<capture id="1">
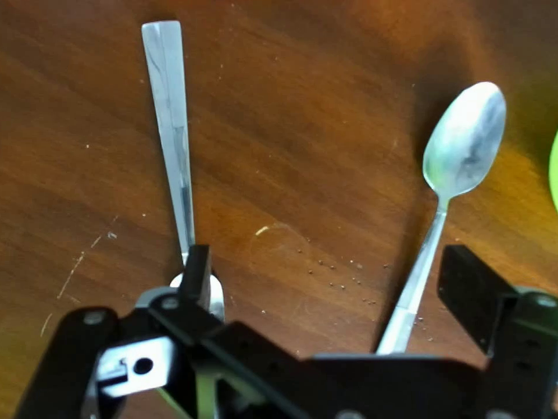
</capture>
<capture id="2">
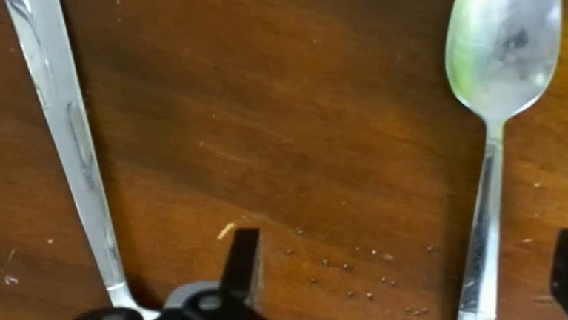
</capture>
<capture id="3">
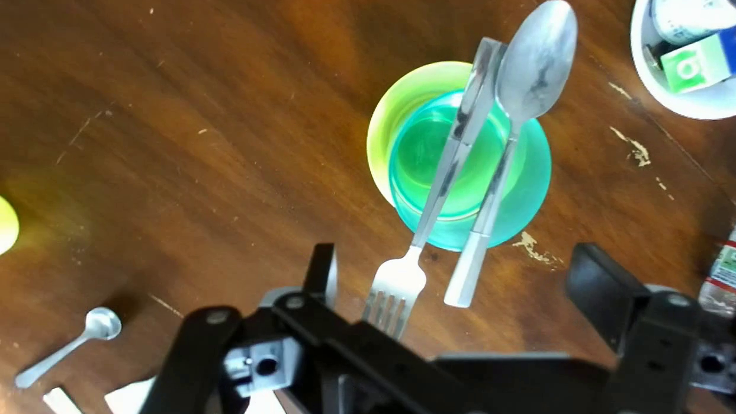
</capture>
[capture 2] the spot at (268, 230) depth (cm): 17.8
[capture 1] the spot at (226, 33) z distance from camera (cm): 20.7
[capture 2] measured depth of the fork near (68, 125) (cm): 18.4
